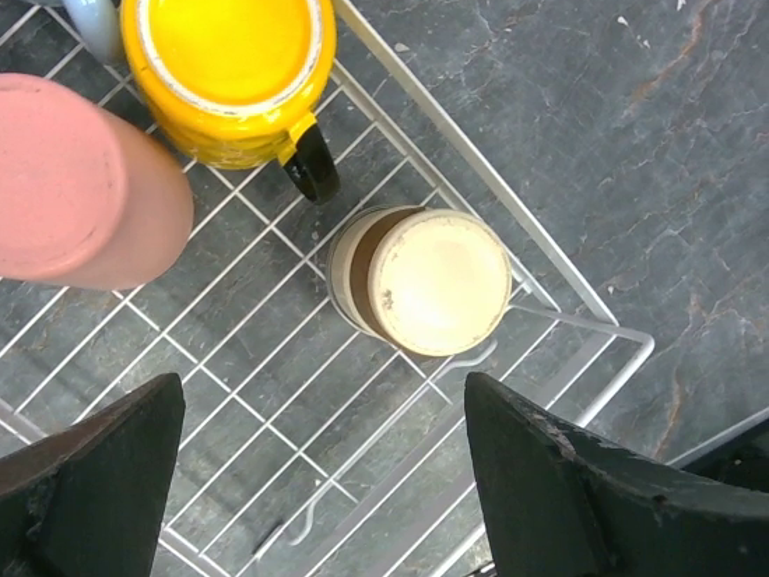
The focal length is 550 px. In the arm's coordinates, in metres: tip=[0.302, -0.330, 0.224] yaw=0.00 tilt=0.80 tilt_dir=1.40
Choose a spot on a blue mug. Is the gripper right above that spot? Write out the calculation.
Blue mug: at (87, 0)
Going straight down, the gripper lands at: (268, 313)
Gap right in the image ~ -0.076 m
Gap up in the image ~ 0.134 m
Image right, in the arm's axes = (cos(yaw), sin(yaw)) = (cos(0.00), sin(0.00)) = (1.000, 0.000)
Image up, in the arm's axes = (-sin(yaw), cos(yaw)) = (0.000, 1.000)
Move = gap right * image right + gap up * image up = -0.076 * (1.000, 0.000) + 0.134 * (0.000, 1.000) = (-0.076, 0.134) m
Target = tip + move = (0.302, -0.330) + (-0.076, 0.134) = (0.226, -0.196) m
Length of the move = sqrt((-0.076)**2 + 0.134**2) = 0.154 m
Lined up (within 0.02 m)? 0.154 >= 0.02, so no
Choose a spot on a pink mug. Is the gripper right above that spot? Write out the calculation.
Pink mug: at (37, 185)
Going straight down, the gripper lands at: (268, 313)
Gap right in the image ~ -0.079 m
Gap up in the image ~ 0.056 m
Image right, in the arm's axes = (cos(yaw), sin(yaw)) = (cos(0.00), sin(0.00)) = (1.000, 0.000)
Image up, in the arm's axes = (-sin(yaw), cos(yaw)) = (0.000, 1.000)
Move = gap right * image right + gap up * image up = -0.079 * (1.000, 0.000) + 0.056 * (0.000, 1.000) = (-0.079, 0.056) m
Target = tip + move = (0.302, -0.330) + (-0.079, 0.056) = (0.223, -0.274) m
Length of the move = sqrt((-0.079)**2 + 0.056**2) = 0.097 m
Lined up (within 0.02 m)? 0.097 >= 0.02, so no
